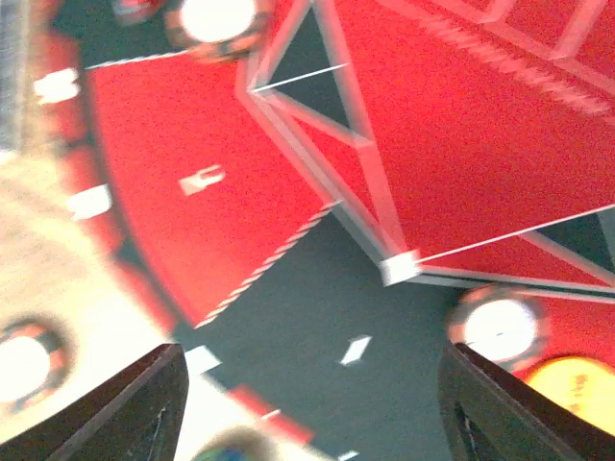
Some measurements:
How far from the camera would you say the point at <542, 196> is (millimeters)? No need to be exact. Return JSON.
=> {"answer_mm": 177}
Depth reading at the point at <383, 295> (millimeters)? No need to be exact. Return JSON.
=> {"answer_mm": 179}
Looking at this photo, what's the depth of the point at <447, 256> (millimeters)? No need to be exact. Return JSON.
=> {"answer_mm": 178}
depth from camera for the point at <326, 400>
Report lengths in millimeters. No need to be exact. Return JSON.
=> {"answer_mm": 180}
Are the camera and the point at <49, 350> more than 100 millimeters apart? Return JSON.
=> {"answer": true}
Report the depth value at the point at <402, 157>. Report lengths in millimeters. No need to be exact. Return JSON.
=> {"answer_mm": 178}
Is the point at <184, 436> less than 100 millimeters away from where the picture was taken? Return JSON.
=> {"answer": false}
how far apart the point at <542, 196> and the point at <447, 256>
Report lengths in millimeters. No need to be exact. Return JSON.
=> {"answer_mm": 53}
